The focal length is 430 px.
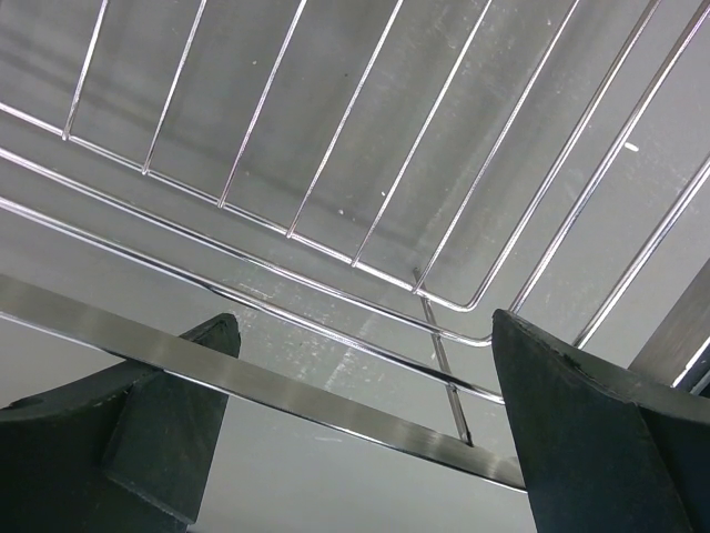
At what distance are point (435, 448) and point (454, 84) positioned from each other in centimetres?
15.0

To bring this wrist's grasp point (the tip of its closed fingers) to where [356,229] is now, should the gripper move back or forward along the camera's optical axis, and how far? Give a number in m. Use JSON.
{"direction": "forward", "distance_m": 0.057}

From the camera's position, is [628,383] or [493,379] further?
[493,379]

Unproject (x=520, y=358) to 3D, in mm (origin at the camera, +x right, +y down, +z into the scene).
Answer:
(44, 25, 120)

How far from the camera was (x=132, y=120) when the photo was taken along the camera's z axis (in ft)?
0.59

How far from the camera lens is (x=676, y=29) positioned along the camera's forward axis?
19.1 cm

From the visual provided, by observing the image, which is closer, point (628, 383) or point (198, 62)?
point (628, 383)

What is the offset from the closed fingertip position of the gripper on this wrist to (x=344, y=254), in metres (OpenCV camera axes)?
(-0.009, -0.025, 0.060)

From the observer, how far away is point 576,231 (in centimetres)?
21.8

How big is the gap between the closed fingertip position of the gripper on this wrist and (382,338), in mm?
79

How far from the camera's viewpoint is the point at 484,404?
24.7cm

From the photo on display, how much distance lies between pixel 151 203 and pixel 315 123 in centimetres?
8.1

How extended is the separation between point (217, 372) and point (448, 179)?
14.1 centimetres

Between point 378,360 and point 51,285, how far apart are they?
0.529 ft

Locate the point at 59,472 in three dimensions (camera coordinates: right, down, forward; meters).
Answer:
(-0.045, 0.031, 0.064)

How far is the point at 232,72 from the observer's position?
0.18 meters

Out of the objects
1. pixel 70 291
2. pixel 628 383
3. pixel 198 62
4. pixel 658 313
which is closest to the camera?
pixel 628 383

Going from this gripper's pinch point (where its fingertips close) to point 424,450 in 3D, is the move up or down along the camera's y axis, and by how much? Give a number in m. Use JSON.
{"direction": "down", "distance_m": 0.027}

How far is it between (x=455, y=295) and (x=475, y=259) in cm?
2.1

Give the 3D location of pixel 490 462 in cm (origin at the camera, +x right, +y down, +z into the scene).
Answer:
(3.5, 5.2, 11.5)

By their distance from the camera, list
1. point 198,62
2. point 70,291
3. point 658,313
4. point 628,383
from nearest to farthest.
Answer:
point 628,383 → point 198,62 → point 70,291 → point 658,313

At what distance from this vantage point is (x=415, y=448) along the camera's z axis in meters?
0.11

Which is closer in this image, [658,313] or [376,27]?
[376,27]

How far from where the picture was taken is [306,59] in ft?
0.59

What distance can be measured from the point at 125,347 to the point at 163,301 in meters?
0.12

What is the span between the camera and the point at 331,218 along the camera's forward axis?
20.3cm

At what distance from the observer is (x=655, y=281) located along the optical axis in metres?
0.23
